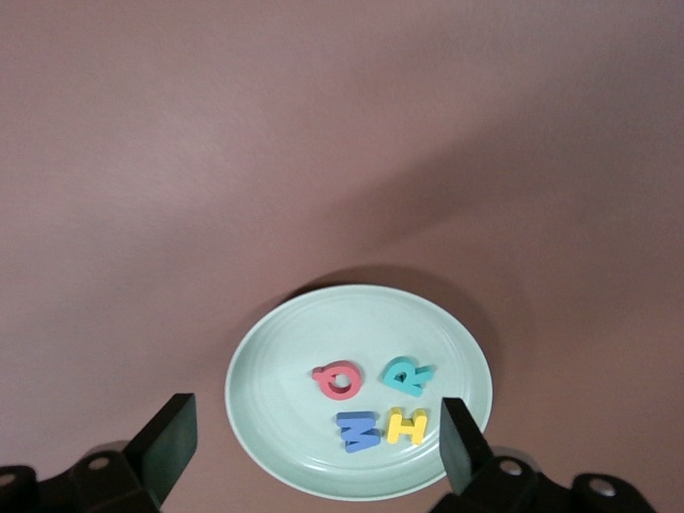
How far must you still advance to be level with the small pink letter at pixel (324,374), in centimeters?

15.0 centimeters

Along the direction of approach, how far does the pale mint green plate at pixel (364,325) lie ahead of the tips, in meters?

0.146 meters

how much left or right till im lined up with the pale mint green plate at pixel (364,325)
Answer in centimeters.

Right by 2.5 centimeters

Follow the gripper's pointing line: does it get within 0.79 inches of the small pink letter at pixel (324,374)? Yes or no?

No

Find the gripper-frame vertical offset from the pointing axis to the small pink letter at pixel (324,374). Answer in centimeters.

Down by 3.8 centimeters

